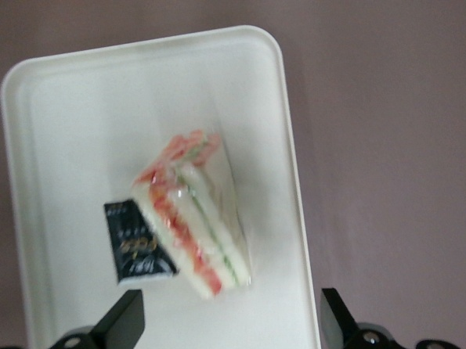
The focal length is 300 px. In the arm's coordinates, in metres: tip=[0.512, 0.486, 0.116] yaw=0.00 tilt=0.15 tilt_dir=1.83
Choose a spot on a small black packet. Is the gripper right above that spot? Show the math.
Small black packet: at (137, 239)
Spot straight below the gripper: (249, 250)
Offset right in the picture ≈ -0.094 m
Offset up in the picture ≈ 0.014 m
Picture right, in the arm's axes = (cos(yaw), sin(yaw)) = (cos(0.00), sin(0.00)) = (1.000, 0.000)
Picture up, in the arm's axes = (-sin(yaw), cos(yaw)) = (0.000, 1.000)
Move = offset right · picture right + offset up · picture up = -0.094 · (1.000, 0.000) + 0.014 · (0.000, 1.000) = (-0.094, 0.014) m
Goal = tip + move = (0.512, 0.486) + (-0.094, 0.014) = (0.418, 0.500) m
Distance to move = √((-0.094)² + 0.014²) = 0.095 m
Lined up (within 0.02 m)? 0.095 ≥ 0.02, so no
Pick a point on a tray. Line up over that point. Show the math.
Tray: at (71, 101)
Spot straight below the gripper: (249, 250)
Offset right in the picture ≈ -0.169 m
Offset up in the picture ≈ 0.144 m
Picture right, in the arm's axes = (cos(yaw), sin(yaw)) = (cos(0.00), sin(0.00)) = (1.000, 0.000)
Picture up, in the arm's axes = (-sin(yaw), cos(yaw)) = (0.000, 1.000)
Move = offset right · picture right + offset up · picture up = -0.169 · (1.000, 0.000) + 0.144 · (0.000, 1.000) = (-0.169, 0.144) m
Goal = tip + move = (0.512, 0.486) + (-0.169, 0.144) = (0.343, 0.630) m
Distance to move = √((-0.169)² + 0.144²) = 0.222 m
Lined up already (within 0.02 m)? 0.222 ≥ 0.02, so no
